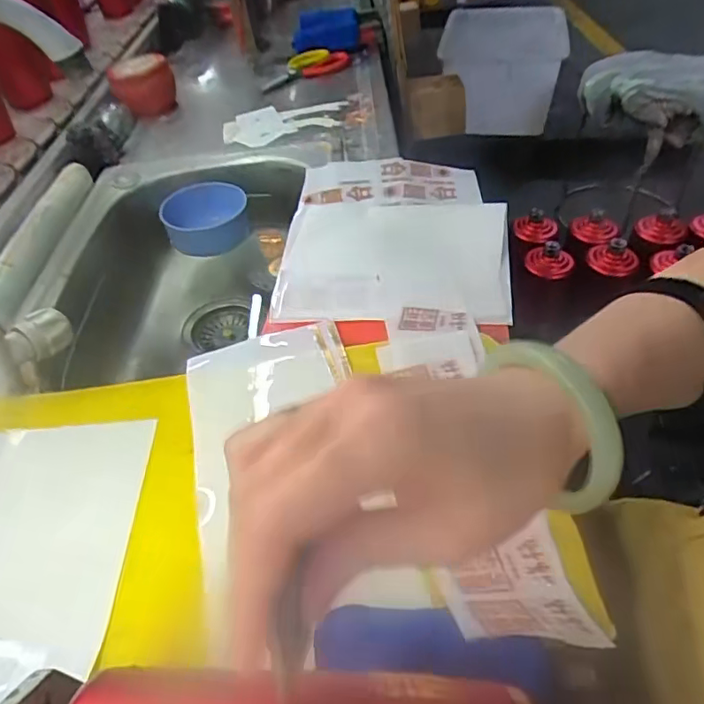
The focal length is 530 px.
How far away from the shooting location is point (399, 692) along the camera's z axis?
20.8 cm

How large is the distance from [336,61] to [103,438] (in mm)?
879

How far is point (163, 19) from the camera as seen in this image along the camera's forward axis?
1120mm

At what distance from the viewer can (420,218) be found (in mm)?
580

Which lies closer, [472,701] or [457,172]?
[472,701]

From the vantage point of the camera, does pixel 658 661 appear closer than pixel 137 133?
Yes

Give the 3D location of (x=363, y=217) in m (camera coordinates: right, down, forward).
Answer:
(0.013, -0.149, 0.593)

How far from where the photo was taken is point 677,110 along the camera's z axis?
1.498 metres

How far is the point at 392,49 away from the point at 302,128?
11.76 inches

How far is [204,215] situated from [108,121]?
0.844 ft

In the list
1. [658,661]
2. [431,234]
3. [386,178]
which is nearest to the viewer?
[658,661]

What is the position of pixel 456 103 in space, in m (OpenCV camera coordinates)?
(0.196, -0.466, 1.001)

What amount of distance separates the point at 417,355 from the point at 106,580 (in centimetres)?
27.6

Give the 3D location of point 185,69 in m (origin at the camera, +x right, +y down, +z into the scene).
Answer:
(-0.355, -0.602, 1.140)

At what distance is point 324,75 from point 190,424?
829mm

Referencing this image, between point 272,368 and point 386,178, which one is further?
point 386,178

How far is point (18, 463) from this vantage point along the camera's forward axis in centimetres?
41.6

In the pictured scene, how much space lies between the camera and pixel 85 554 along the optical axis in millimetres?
378

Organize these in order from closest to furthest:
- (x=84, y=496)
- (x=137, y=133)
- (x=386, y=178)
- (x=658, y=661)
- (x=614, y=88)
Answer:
(x=658, y=661)
(x=84, y=496)
(x=386, y=178)
(x=137, y=133)
(x=614, y=88)

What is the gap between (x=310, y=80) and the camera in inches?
37.72

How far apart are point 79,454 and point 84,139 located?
1.664ft

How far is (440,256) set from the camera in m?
0.577

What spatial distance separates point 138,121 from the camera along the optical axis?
91.3cm
